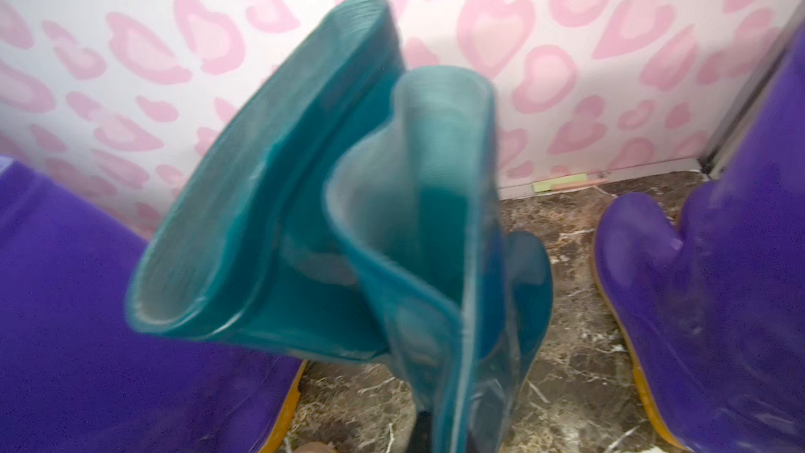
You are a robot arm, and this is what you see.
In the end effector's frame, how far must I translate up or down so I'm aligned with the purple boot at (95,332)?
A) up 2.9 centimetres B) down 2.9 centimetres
B)
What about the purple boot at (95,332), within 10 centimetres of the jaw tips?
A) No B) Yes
A)
